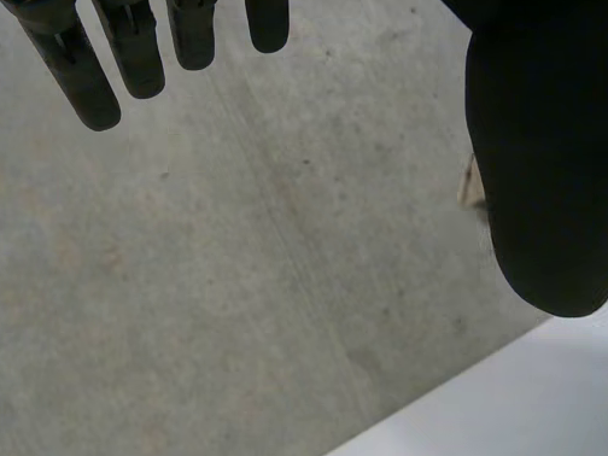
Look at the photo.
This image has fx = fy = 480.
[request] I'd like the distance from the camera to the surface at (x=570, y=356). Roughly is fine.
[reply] Around 29 inches.
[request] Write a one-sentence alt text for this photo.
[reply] Dark robotic fingers hang over a plain grey floor, with a white surface in the bottom right corner.
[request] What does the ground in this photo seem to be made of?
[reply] It seems to be made of concrete.
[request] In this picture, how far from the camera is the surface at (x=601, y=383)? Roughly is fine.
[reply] Around 26 inches.
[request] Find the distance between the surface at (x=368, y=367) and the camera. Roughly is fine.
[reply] Around 30 inches.
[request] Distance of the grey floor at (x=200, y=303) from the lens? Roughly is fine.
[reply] Around 27 inches.
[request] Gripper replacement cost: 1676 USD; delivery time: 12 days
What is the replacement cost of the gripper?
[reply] 1676 USD
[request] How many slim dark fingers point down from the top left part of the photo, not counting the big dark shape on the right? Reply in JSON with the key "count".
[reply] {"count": 4}
